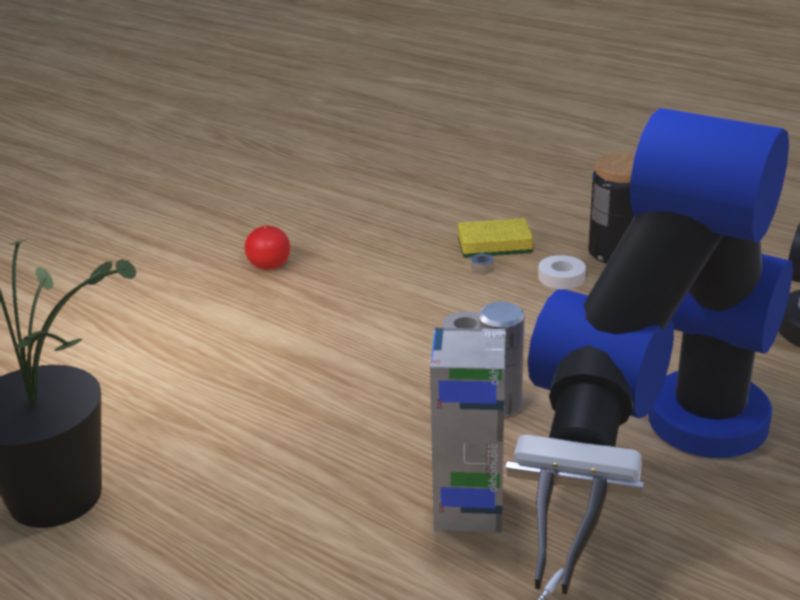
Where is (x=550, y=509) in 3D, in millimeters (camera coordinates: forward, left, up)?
(1134, -160, -222)

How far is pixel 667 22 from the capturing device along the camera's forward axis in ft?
8.667

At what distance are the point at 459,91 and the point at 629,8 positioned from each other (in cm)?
74.9

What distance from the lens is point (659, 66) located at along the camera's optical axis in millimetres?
2358

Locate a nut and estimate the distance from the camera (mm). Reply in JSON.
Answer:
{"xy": [482, 264], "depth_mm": 1569}

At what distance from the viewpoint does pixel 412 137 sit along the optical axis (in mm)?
2050

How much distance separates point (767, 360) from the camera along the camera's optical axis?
1.360 m

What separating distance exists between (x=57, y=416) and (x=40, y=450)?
4.1 cm

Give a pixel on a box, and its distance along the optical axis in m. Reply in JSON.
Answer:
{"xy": [467, 428], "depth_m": 1.041}

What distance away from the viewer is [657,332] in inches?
40.18

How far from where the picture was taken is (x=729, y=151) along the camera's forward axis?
0.927 m

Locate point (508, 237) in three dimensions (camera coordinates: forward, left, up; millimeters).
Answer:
(1618, -164, 95)

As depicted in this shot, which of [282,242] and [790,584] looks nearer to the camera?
[790,584]

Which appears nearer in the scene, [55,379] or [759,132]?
[759,132]

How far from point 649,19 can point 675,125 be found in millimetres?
1832

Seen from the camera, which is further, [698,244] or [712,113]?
[712,113]

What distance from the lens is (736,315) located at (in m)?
1.111

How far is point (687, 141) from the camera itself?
94.6 centimetres

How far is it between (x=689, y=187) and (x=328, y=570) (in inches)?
20.05
